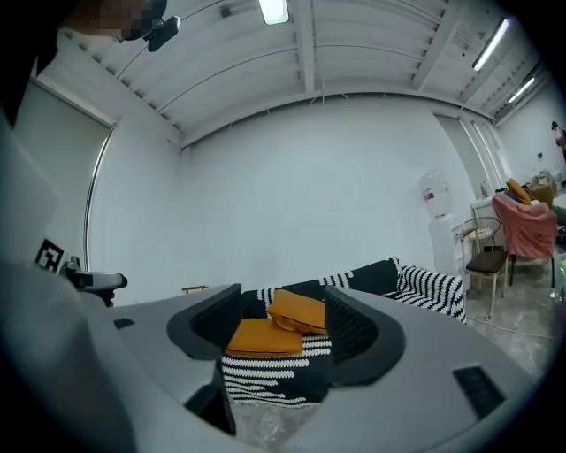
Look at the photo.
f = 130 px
(1) Between the surface at (265, 333) and the cushions near (281, 323), how far is it?
Options: 13 centimeters | 23 centimeters
Solution: 13 centimeters
(2) What's the camera's distance to the cushions near (281, 323)?
Options: 71 centimeters | 38 centimeters
Solution: 71 centimeters
(3) Is the surface at (391, 157) or the surface at (195, 168) the nearer one?
Options: the surface at (391, 157) | the surface at (195, 168)
Solution: the surface at (391, 157)
(4) Identify the one closer to the camera: the surface at (265, 333) or the surface at (285, 195).
Options: the surface at (285, 195) | the surface at (265, 333)
Solution: the surface at (265, 333)
(5) How far away from the viewer does the surface at (340, 221) sit?
Options: 81 centimeters | 119 centimeters
Solution: 119 centimeters
(6) depth from camera for the surface at (306, 346)
Options: 112 centimeters | 63 centimeters
Solution: 63 centimeters
(7) How much distance separates the camera from the surface at (386, 134)?
Options: 63 centimeters | 124 centimeters
Solution: 124 centimeters
(8) How far are the surface at (391, 157) and the surface at (386, 134) from each other?
Options: 36 centimeters | 17 centimeters | 8 centimeters
Solution: 36 centimeters
